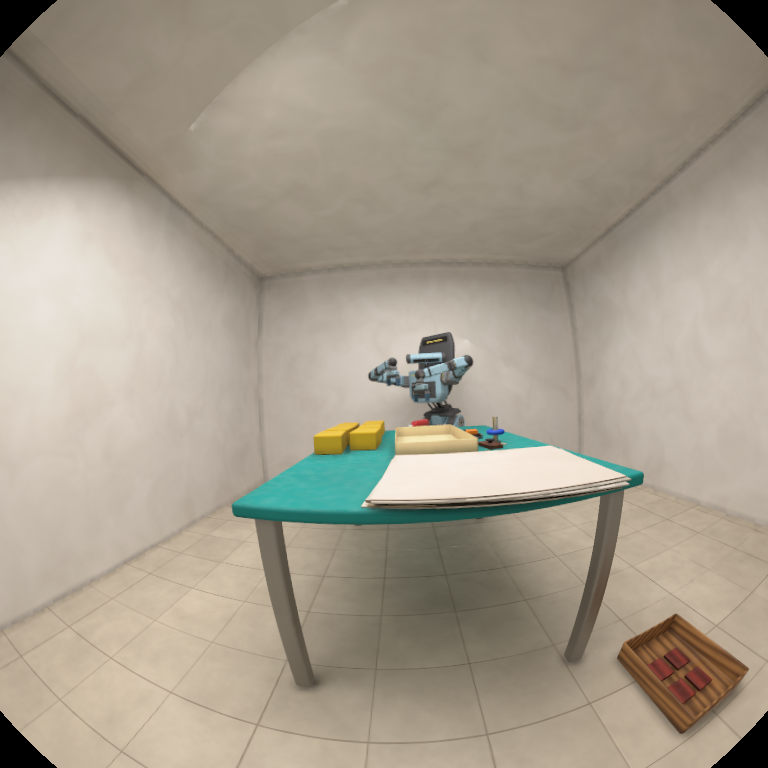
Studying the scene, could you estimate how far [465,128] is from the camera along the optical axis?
4.575 feet

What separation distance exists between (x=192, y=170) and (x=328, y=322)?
7.625 feet

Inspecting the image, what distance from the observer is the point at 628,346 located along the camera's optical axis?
236.0 cm

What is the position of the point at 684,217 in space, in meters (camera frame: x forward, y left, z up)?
(1.283, -2.380, 1.319)

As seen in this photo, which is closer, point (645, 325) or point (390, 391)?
point (645, 325)

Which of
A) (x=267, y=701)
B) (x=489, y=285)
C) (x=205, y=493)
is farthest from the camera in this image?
(x=489, y=285)

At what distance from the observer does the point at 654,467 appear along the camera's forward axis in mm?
1950

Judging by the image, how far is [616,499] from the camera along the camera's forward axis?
63.1 centimetres

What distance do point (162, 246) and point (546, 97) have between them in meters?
2.796

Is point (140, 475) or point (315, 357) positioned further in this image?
point (315, 357)

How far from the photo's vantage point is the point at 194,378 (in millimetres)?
2262

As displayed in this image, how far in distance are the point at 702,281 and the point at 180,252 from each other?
4.162m

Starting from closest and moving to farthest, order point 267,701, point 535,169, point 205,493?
point 267,701 → point 535,169 → point 205,493

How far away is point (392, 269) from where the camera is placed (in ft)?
11.659

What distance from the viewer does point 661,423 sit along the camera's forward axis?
6.239ft

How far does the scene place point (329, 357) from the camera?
353.5 cm

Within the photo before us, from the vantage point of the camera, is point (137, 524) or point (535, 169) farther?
point (535, 169)

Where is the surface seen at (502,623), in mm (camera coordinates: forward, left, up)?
(941, -504, -1019)

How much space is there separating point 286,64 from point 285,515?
193.1 centimetres

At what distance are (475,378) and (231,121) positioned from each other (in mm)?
3372

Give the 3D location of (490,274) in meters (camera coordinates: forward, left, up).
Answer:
(3.497, -1.340, 1.378)

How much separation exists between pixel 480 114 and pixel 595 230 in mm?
2037

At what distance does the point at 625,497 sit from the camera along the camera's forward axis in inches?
76.65
